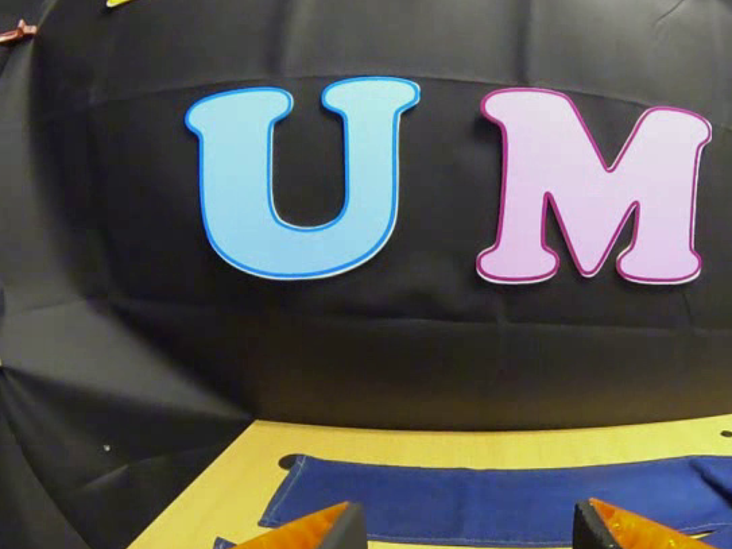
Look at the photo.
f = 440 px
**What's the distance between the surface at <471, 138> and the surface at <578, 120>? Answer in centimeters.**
15.9 cm

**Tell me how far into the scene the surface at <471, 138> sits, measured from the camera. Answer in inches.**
21.9 in

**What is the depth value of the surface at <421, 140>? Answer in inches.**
22.4 in

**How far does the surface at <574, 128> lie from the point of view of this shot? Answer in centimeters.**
52.5 cm

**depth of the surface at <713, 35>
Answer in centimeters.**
42.3 cm

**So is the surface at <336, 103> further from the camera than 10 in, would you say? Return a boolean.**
true

